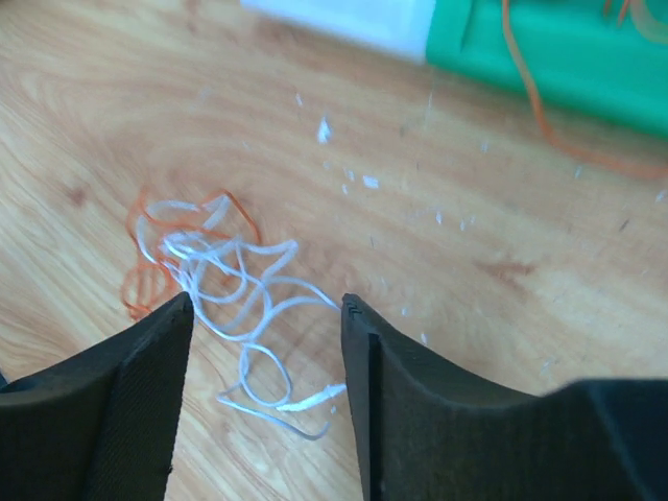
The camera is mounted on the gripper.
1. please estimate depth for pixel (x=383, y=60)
~24.6 cm
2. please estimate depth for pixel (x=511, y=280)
~19.3 cm
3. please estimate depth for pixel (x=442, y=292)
~19.9 cm
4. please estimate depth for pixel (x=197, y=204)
~25.2 cm
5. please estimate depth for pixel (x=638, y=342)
~17.5 cm
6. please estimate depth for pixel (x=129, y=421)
~8.5 cm
